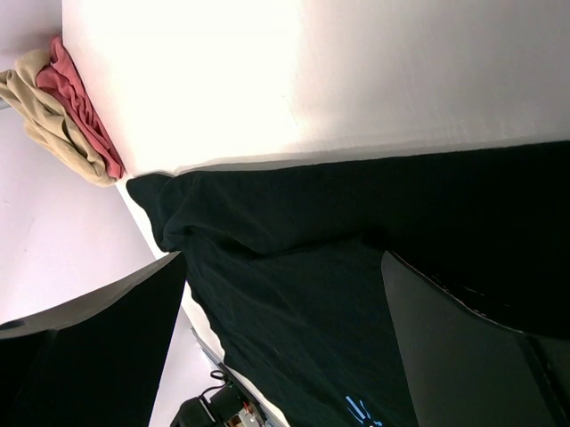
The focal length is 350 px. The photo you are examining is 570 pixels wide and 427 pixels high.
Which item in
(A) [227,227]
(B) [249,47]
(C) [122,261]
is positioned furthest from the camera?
(C) [122,261]

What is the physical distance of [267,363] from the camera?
0.456 metres

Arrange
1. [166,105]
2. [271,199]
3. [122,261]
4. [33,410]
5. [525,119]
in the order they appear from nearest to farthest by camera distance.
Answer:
[33,410]
[525,119]
[271,199]
[166,105]
[122,261]

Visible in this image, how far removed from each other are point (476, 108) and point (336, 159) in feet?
0.222

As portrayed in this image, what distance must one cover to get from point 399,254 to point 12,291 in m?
0.964

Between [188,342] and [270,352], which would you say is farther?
[188,342]

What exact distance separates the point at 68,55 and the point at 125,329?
0.611m

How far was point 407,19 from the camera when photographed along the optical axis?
0.110 metres

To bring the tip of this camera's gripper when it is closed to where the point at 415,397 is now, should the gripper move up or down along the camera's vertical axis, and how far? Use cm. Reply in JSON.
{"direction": "down", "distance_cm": 4.2}

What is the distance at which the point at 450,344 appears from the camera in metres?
0.089

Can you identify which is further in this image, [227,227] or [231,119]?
[227,227]

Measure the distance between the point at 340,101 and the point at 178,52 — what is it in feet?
0.508

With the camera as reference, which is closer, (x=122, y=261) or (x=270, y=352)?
(x=270, y=352)

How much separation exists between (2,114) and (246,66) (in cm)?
86.2

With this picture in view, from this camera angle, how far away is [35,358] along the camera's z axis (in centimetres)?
6.2

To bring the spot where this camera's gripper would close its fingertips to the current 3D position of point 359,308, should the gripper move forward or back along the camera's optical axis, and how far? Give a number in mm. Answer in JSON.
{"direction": "forward", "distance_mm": 39}

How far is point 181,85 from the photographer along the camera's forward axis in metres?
0.267

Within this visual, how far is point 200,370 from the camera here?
1.064 metres

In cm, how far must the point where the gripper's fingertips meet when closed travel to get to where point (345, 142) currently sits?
5.9

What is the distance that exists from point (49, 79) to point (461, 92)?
2.073 feet

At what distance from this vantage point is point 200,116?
0.265 m

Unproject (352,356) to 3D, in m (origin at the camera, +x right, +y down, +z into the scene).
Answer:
(0.042, 0.088, 0.219)

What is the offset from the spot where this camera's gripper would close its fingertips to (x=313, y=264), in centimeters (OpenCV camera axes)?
(1.7, 0.9, 4.6)

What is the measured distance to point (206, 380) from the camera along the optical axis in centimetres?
107.7

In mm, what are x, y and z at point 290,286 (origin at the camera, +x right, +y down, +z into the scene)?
(3, 46, 233)

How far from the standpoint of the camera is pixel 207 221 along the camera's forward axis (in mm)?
285

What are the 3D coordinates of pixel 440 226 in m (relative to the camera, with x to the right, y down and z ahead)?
(0.057, 0.003, 0.127)
